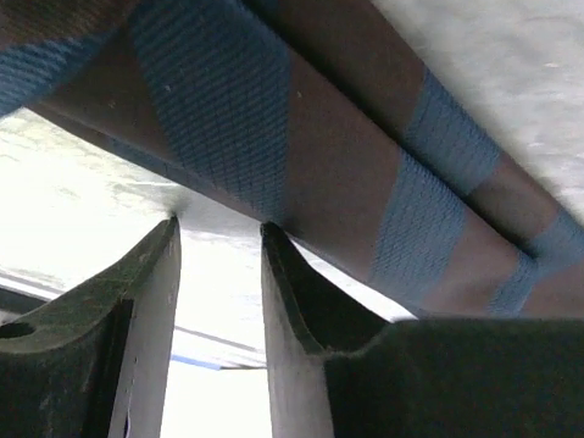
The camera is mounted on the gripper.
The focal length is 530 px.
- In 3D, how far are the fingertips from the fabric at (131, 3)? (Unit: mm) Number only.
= 94
